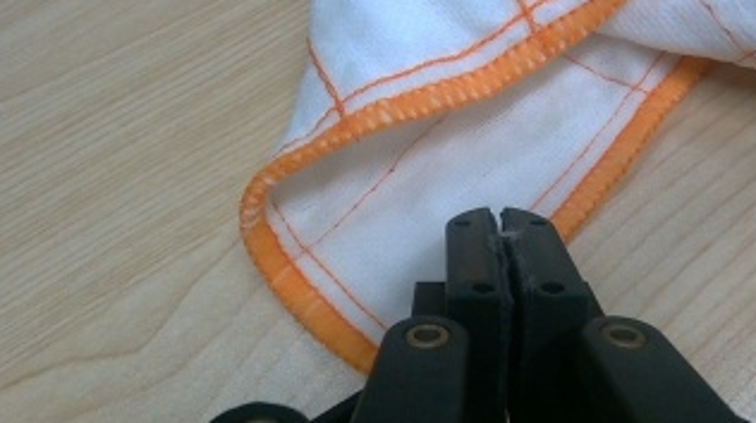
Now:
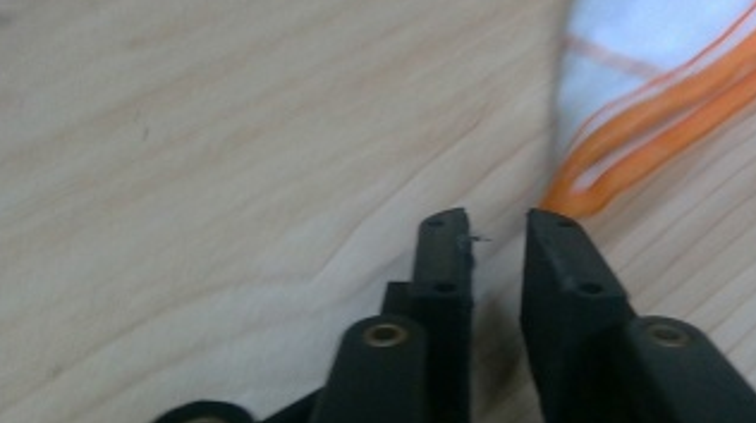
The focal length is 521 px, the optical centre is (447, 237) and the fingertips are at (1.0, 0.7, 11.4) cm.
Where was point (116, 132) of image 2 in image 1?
out of view
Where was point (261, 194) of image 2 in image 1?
[92, 264]
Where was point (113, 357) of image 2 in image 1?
out of view
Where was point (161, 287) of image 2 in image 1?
out of view
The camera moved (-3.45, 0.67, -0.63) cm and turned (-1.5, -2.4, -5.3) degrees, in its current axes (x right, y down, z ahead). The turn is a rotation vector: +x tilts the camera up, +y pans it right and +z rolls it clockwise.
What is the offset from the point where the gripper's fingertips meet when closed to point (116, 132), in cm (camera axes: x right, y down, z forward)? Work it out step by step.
Same point in image 1: out of view, so can't triangulate
Depth: about 15.8 cm
Right of the camera: about -10.2 cm
Down from the camera: about -3.2 cm
Offset = (right, down, depth) - fingertips = (-10.2, -3.2, 15.8) - (1.0, 0.7, 11.4) = (-11.2, -3.9, 4.4) cm
Between the fingers? no
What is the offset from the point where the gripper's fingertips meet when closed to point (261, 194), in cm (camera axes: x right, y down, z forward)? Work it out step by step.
Same point in image 1: (92, 264)
Lens distortion: small
Without the rotation = (92, 264) rotated by (1.5, 2.4, 5.3) degrees = (123, 219)
Shift in x = 123 - 261 = -138 px
Pixels from centre = 123 - 447 = -324 px
Depth = (focal length * move right - pixels from centre * move ahead) / shift = (521 * (-3.45) - (-324) * (-0.63)) / (-138) = (-1797.45 - 204.12) / (-138) = -2001.57 / (-138) = 14.5 cm
Right of the camera = (x - centre x) * depth / focal length = (261 - 447) * 14.5 / 521 = -5.2 cm
Down from the camera = (y - centre y) * depth / focal length = (194 - 237) * 14.5 / 521 = -1.2 cm
Offset = (right, down, depth) - fingertips = (-5.2, -1.2, 14.5) - (1.0, 0.7, 11.4) = (-6.2, -1.9, 3.1) cm
Between the fingers? no
